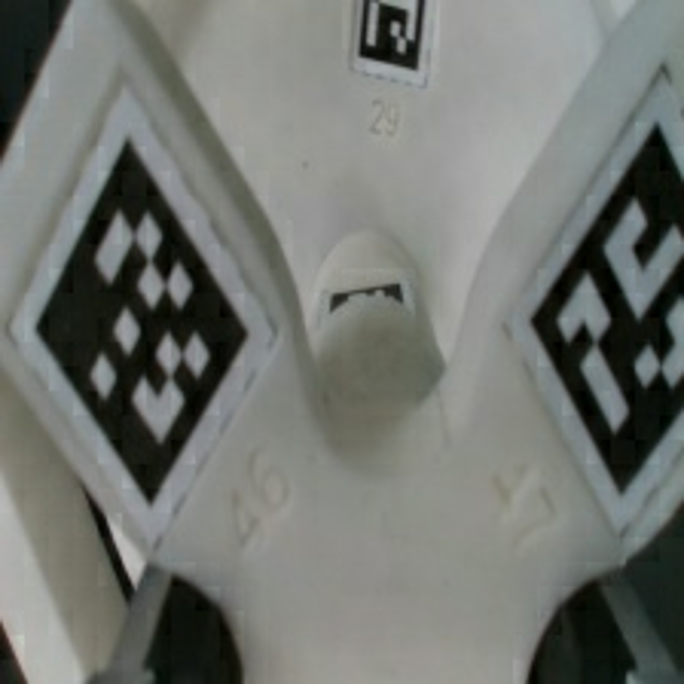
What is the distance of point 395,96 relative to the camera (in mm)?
162

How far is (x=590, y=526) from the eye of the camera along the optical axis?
68mm

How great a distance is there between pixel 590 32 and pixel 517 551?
0.124 meters

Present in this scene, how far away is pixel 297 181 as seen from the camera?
16.6cm

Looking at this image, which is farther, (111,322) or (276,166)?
(276,166)

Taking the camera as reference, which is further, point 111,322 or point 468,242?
point 468,242

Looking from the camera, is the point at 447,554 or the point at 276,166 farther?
the point at 276,166

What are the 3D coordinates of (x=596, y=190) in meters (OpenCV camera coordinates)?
(0.030, -0.010, 0.059)

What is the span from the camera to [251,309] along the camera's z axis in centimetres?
6.2

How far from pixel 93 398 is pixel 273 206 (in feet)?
0.347

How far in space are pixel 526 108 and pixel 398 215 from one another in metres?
0.047

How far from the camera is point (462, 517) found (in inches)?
2.69

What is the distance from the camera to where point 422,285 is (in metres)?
0.169

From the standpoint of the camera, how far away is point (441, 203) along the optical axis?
168 mm

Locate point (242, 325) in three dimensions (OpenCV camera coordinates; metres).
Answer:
(-0.013, -0.001, 0.062)

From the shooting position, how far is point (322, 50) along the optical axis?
0.524 feet

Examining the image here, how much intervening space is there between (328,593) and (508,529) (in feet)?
0.086

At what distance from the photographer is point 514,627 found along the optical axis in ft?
0.238

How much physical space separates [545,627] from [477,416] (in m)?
0.023

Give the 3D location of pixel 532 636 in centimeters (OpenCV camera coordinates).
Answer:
(2.8, 2.5, 7.3)
